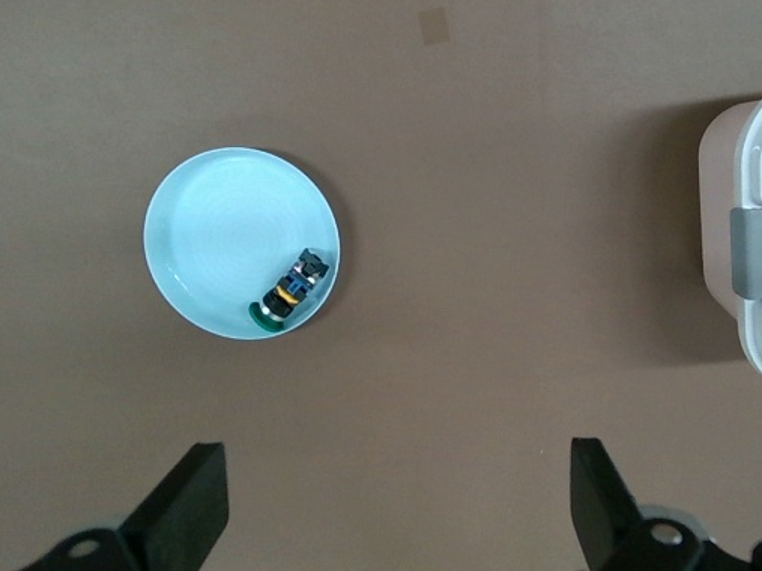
Q: Camera-to-blue plate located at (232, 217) range? A rough figure will do. Tell me briefly.
A: Somewhere near 56 cm.
Q: If I want the fingers aimed exactly at the blue plate, how do I shift them without going forward? A rough figure will do. Tell me briefly.
A: 19 cm left and 4 cm up should do it.
